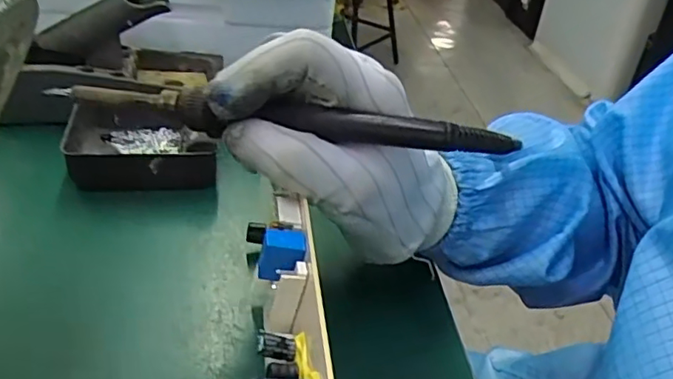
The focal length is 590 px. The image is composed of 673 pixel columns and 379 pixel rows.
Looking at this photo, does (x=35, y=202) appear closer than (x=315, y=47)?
No

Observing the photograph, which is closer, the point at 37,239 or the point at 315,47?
the point at 315,47

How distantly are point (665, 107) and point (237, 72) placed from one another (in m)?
0.242

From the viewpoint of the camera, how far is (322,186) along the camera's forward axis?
0.241 metres

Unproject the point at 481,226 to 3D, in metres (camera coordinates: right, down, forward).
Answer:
(0.077, 0.020, 0.310)

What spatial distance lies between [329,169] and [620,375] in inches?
5.38

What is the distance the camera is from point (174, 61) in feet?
1.590

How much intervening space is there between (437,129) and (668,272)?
4.13 inches

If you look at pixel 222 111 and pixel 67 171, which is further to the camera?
pixel 67 171

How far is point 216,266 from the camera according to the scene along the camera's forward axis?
321mm

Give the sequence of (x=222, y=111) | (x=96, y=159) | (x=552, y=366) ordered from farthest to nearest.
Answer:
(x=552, y=366) → (x=96, y=159) → (x=222, y=111)

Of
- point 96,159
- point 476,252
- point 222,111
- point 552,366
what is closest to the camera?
point 222,111

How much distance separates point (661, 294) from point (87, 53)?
1.335 ft

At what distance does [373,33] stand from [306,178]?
2.380 meters

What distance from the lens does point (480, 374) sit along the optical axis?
0.503 m

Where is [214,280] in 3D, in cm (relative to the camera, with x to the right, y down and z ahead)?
(-6.6, 4.9, 31.4)

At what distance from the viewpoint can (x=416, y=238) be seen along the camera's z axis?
0.283 metres

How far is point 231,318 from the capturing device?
0.292 m

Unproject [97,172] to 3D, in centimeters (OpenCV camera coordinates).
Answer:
(-14.6, -1.1, 35.9)

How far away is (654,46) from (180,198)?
217.1 centimetres

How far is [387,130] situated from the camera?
24.4 centimetres

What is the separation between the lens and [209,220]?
35.9 centimetres

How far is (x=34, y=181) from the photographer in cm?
36.1
